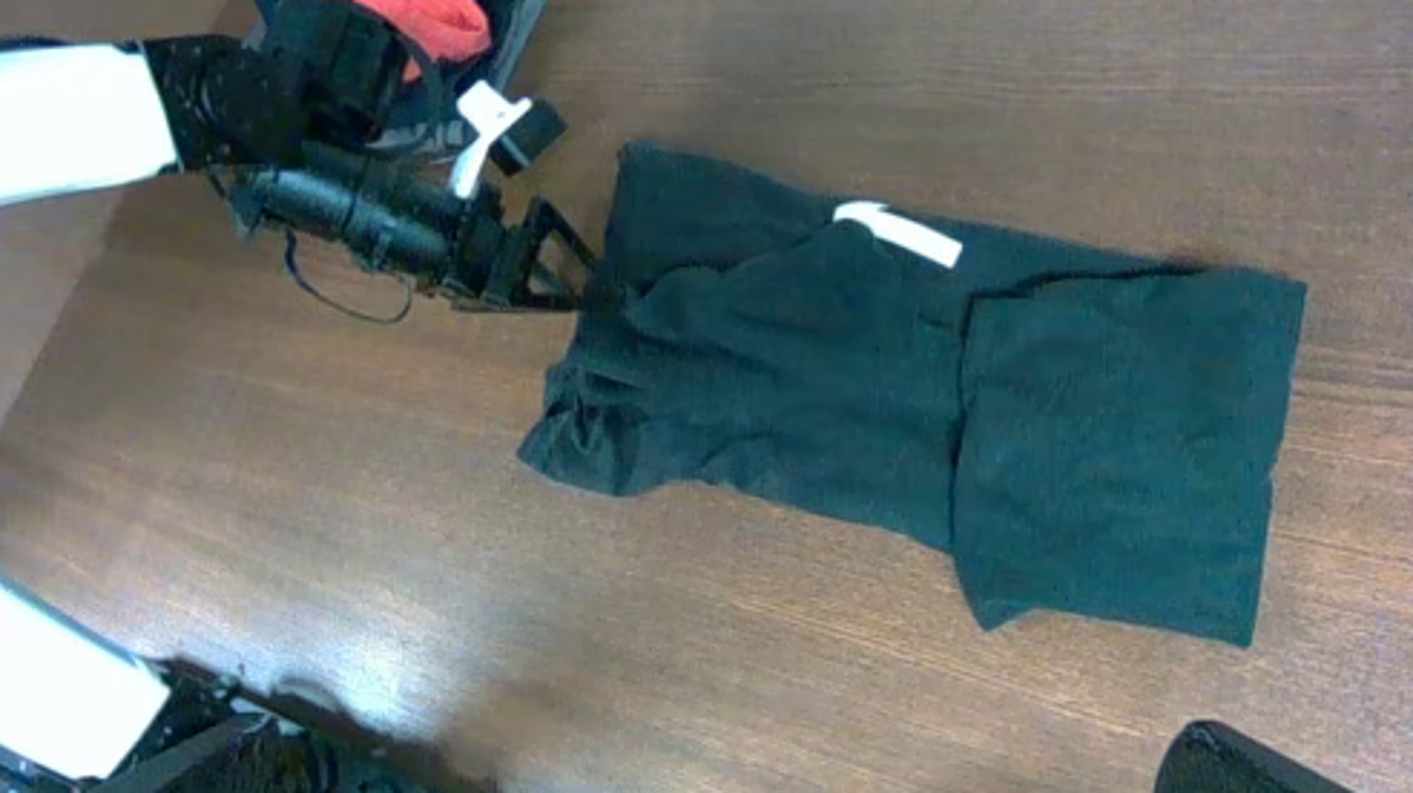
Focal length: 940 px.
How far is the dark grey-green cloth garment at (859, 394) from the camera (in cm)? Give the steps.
Actual size ≈ 37.3 cm
Edge pixels: (574, 335), (1268, 480)
Size in the image = √((1268 − 574)² + (480 − 335)²) = 709 px
Distance = focal length × actual size / size in the image = 940 × 37.3 / 709 = 49.5 cm
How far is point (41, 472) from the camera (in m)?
0.826
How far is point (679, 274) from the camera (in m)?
0.556
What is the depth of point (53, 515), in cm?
79.7
